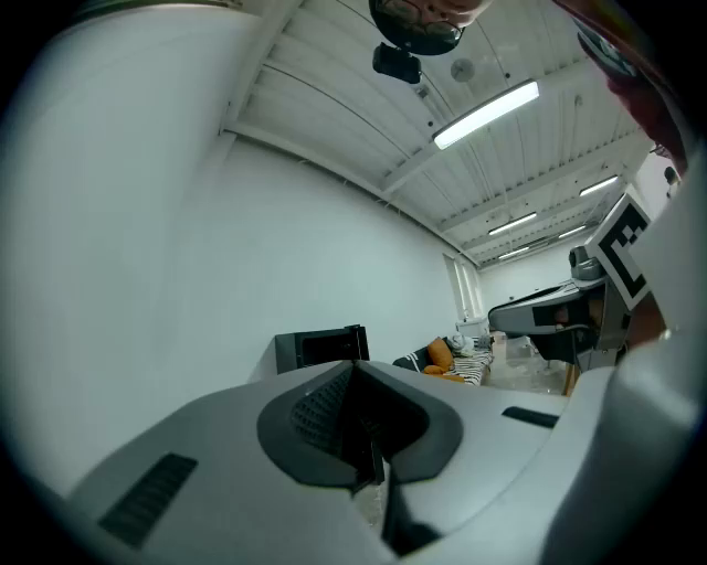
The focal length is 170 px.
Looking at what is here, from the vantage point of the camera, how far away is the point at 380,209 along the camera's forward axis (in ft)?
8.195

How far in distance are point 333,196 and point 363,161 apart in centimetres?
72.3

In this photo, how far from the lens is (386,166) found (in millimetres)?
2067

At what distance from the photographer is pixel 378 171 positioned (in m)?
2.157

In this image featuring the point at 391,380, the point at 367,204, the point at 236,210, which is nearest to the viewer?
the point at 391,380

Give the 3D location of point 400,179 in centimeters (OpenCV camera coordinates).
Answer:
(65.5, -144.1, 204.9)

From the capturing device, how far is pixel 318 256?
5.039 ft

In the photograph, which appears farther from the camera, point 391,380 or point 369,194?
point 369,194

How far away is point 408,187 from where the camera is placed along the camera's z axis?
7.889ft

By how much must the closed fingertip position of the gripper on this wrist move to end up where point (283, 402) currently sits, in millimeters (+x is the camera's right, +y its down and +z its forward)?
(-38, -2, -50)

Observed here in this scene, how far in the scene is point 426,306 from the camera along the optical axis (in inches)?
95.41

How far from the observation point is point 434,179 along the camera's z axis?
7.377ft

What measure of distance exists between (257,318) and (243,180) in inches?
49.45

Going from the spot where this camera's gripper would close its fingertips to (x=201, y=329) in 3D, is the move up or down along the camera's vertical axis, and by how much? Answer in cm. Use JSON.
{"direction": "down", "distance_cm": 23.9}

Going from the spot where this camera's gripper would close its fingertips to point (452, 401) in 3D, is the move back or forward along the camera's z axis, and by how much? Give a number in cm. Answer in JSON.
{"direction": "back", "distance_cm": 5.5}

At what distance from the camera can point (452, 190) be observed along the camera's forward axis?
8.078 feet

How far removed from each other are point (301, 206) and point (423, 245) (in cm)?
236.9

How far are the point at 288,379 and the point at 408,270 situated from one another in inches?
97.28

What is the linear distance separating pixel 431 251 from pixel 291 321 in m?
2.981

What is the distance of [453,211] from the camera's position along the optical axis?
117.75 inches

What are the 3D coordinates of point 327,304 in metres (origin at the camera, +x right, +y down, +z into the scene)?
(-0.226, 0.188, 1.446)

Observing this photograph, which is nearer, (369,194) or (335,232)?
(335,232)

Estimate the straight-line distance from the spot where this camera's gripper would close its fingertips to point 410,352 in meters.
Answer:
2.074

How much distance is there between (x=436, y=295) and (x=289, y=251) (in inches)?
97.65

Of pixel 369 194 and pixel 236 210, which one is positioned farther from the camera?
pixel 369 194

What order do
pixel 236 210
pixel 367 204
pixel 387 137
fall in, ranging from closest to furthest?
pixel 236 210
pixel 387 137
pixel 367 204

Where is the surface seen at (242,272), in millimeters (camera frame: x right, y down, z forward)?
(-801, -78, 1076)
